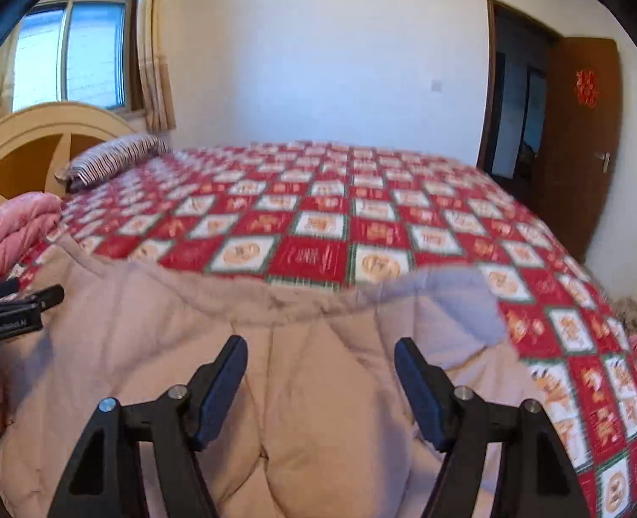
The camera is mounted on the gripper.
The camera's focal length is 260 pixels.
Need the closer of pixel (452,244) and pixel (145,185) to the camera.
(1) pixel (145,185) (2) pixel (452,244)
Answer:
2
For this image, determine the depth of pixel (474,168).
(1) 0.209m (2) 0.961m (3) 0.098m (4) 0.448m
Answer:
2
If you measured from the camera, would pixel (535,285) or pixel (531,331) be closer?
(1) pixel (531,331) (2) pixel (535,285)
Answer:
1
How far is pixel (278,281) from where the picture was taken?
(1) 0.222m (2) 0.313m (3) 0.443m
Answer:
2
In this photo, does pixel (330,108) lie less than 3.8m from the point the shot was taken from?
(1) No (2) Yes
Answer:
2
